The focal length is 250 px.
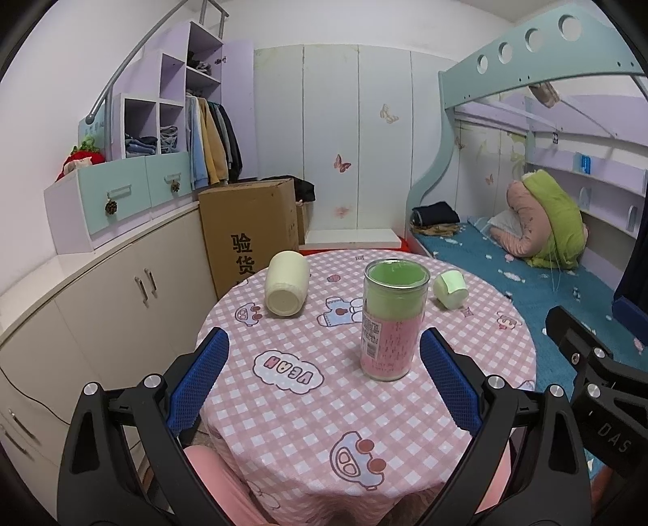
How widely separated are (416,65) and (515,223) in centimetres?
132.5

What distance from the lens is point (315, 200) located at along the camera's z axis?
1.785m

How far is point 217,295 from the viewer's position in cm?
132.7

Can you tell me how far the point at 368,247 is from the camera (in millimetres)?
1588

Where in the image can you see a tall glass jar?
[391,319]

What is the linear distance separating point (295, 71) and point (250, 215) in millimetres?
1180

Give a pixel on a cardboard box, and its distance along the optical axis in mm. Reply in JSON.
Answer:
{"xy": [253, 234], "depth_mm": 1157}

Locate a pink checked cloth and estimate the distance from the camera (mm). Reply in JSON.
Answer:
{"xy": [307, 424], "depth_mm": 217}

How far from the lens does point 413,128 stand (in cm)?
153.4

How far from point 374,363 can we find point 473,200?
1.945 m

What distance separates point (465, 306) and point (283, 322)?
1.048ft

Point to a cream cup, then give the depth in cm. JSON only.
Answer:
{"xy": [285, 288], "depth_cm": 36.9}

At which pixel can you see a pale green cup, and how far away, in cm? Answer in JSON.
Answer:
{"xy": [450, 289], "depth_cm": 36.6}

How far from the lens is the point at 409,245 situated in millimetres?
1708

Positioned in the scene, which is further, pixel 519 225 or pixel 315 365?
pixel 519 225

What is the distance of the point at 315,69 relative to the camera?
1.387 meters

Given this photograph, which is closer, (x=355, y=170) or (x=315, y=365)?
(x=315, y=365)

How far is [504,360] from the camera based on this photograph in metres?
0.260

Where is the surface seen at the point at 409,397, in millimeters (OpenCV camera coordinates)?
(97, 155, 240)

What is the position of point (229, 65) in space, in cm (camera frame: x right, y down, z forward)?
(-68.8, -140.8, 128.4)

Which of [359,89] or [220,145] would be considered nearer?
[220,145]

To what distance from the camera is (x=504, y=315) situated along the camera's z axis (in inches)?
13.71
